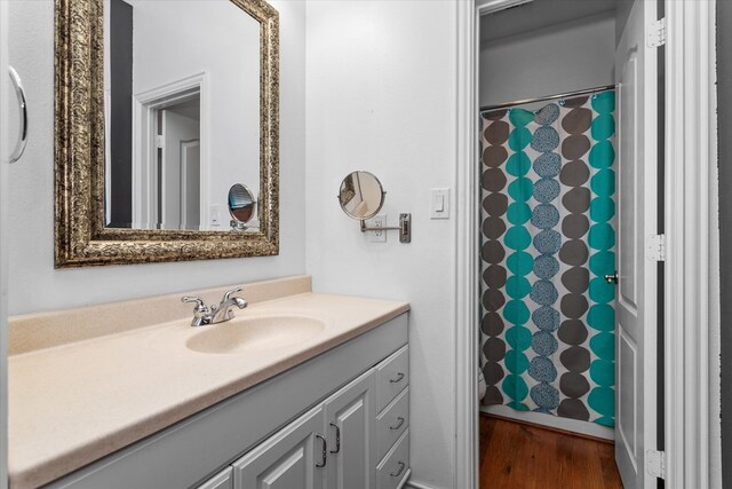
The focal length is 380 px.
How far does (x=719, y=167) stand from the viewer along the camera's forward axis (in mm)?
1168

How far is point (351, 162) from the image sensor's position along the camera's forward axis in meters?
1.68

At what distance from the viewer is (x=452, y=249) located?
4.80ft

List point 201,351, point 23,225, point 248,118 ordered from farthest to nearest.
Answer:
1. point 248,118
2. point 201,351
3. point 23,225

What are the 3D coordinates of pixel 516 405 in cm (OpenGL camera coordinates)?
(88, -95, -221)

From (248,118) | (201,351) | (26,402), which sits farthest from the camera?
(248,118)

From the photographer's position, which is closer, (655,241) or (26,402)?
(26,402)

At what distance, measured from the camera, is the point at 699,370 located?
1168mm

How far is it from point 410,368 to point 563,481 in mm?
891

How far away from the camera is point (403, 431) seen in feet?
4.89

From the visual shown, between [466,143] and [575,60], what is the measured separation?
1363 mm

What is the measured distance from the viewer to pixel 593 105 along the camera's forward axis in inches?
80.1

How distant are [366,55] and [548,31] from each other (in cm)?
140

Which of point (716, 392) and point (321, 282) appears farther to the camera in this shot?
point (321, 282)

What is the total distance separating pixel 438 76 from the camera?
1.49 meters

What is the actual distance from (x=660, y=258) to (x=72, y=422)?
1.59 m

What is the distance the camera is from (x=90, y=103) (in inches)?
39.1

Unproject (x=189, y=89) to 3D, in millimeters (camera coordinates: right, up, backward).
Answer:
(-605, 529, -1292)

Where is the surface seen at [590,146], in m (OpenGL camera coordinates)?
(1.22, 0.53, -2.04)

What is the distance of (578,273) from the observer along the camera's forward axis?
6.84 ft

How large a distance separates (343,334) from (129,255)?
0.65 m

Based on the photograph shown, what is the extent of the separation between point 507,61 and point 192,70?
196 centimetres

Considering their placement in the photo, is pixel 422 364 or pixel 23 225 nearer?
pixel 23 225
